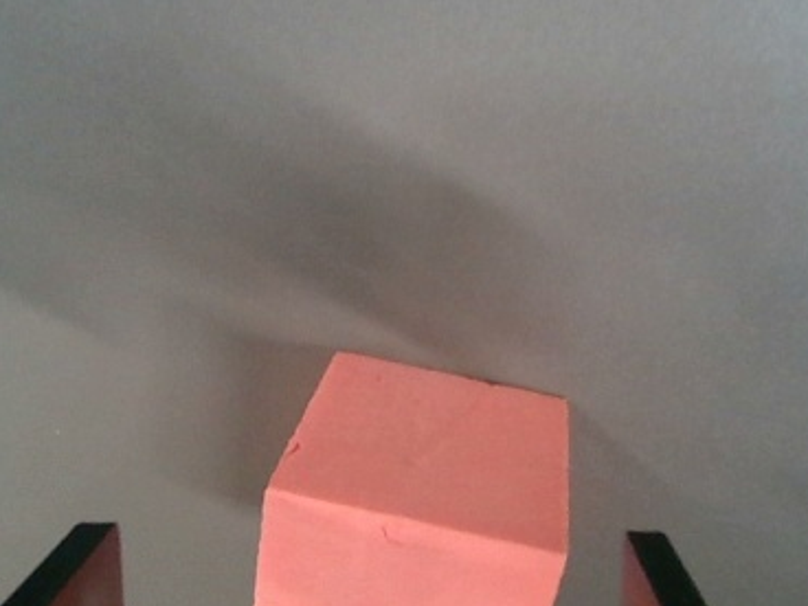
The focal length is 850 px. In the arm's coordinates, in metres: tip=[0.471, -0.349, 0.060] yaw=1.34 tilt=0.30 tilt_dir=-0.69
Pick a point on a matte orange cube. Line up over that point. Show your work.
Matte orange cube: at (416, 503)
Spot straight below the gripper: (375, 563)
Gap right in the picture ≈ 0.008 m
Gap up in the picture ≈ 0.011 m
Picture right, in the arm's axes = (cos(yaw), sin(yaw)) = (cos(1.34), sin(1.34)) = (0.229, 0.973)
Picture up, in the arm's axes = (-sin(yaw), cos(yaw)) = (-0.973, 0.229)
Move = gap right × picture right + gap up × picture up = 0.008 × (0.229, 0.973) + 0.011 × (-0.973, 0.229) = (-0.009, 0.010) m
New position = tip + move = (0.471, -0.349) + (-0.009, 0.010) = (0.462, -0.339) m
Distance to move = √((-0.009)² + 0.010²) = 0.013 m
Lined up to begin with (within 0.02 m)? 0.013 < 0.02, so yes
